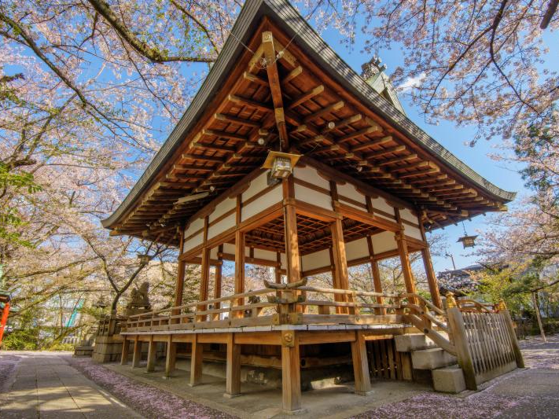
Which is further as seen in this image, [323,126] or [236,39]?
[323,126]

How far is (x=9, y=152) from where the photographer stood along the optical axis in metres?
8.73

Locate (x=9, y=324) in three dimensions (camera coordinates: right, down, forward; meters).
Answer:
(-18.56, 7.87, 18.80)

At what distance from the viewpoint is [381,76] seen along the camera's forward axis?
9.82m

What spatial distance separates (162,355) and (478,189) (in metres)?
12.8

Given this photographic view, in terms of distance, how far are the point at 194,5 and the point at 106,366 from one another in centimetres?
1188

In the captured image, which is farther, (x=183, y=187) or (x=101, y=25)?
(x=183, y=187)

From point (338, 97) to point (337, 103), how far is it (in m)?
0.11

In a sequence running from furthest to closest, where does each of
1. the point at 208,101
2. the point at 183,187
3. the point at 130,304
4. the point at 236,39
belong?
the point at 130,304 > the point at 183,187 > the point at 208,101 > the point at 236,39

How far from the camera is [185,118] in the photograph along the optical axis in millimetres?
5445

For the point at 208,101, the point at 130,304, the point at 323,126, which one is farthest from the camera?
the point at 130,304

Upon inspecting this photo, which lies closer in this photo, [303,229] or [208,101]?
[208,101]

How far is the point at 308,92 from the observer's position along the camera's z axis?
15.5 feet

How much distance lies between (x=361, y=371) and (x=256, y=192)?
4374 mm

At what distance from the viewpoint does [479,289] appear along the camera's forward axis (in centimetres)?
1804

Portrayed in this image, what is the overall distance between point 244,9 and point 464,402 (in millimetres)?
6572

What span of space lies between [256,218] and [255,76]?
3.28 m

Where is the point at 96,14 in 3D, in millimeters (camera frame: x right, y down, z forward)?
(-3063, -3261, 4615)

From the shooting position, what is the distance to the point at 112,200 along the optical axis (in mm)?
16007

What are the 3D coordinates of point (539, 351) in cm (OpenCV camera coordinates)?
(912, 499, 1005)

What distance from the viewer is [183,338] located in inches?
280

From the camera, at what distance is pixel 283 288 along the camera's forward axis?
14.5ft

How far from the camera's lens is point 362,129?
577 cm
